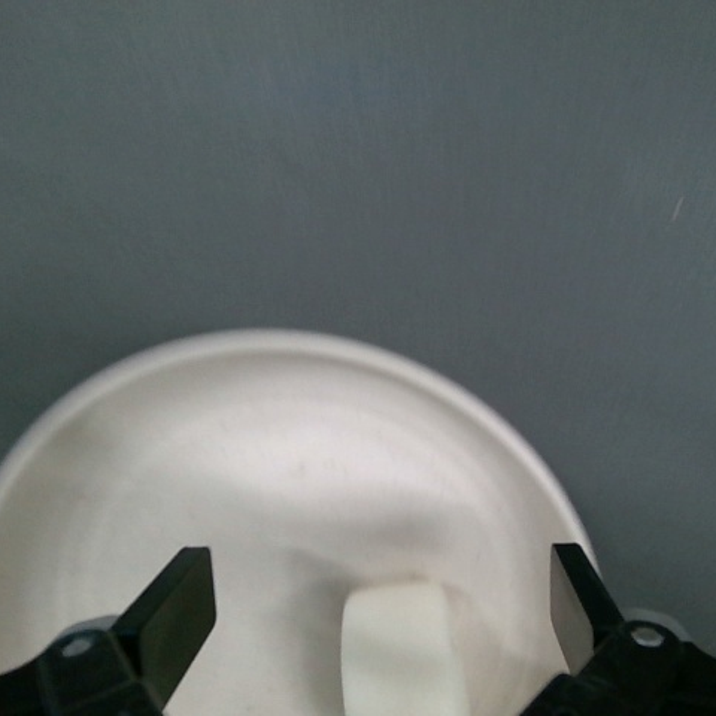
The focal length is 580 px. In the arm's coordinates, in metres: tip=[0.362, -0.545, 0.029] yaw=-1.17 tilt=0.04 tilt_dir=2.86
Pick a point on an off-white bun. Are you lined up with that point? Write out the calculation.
Off-white bun: pixel (402, 649)
Going straight down, the gripper lands at: (392, 540)
Offset right in the image ≈ 0.004 m
Offset up in the image ≈ -0.027 m
Image right, in the arm's axes = (cos(yaw), sin(yaw)) = (cos(-1.17), sin(-1.17)) = (0.390, -0.921)
Image up, in the arm's axes = (-sin(yaw), cos(yaw)) = (0.921, 0.390)
Move = offset right · image right + offset up · image up = 0.004 · (0.390, -0.921) + (-0.027) · (0.921, 0.390) = (-0.023, -0.014) m
Target = tip + move = (0.362, -0.545) + (-0.023, -0.014) = (0.339, -0.559) m
Length of the move = √((-0.023)² + (-0.014)²) = 0.027 m
Lined up (within 0.02 m)? 0.027 ≥ 0.02, so no
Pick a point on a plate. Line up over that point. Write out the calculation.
Plate: pixel (236, 448)
Going straight down, the gripper lands at: (392, 540)
Offset right in the image ≈ -0.050 m
Offset up in the image ≈ 0.032 m
Image right, in the arm's axes = (cos(yaw), sin(yaw)) = (cos(-1.17), sin(-1.17)) = (0.390, -0.921)
Image up, in the arm's axes = (-sin(yaw), cos(yaw)) = (0.921, 0.390)
Move = offset right · image right + offset up · image up = -0.050 · (0.390, -0.921) + 0.032 · (0.921, 0.390) = (0.010, 0.059) m
Target = tip + move = (0.362, -0.545) + (0.010, 0.059) = (0.372, -0.486) m
Length of the move = √(0.010² + 0.059²) = 0.060 m
Lined up already (within 0.02 m)? 0.060 ≥ 0.02, so no
